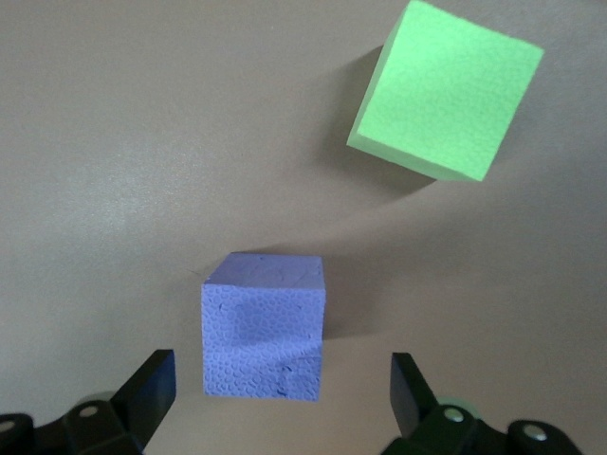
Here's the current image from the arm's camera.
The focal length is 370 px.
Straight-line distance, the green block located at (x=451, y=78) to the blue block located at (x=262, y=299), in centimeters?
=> 12.9
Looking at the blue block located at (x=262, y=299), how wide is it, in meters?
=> 0.058
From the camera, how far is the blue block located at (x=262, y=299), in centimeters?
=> 17.5
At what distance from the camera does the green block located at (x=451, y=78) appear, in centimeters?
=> 15.4
